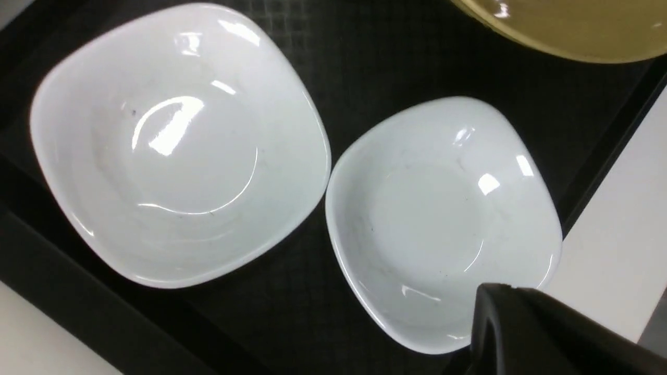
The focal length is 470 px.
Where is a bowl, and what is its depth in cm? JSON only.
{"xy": [181, 142], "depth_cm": 24.2}
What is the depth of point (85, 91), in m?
0.23
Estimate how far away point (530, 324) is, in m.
0.09
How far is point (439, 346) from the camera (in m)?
0.24
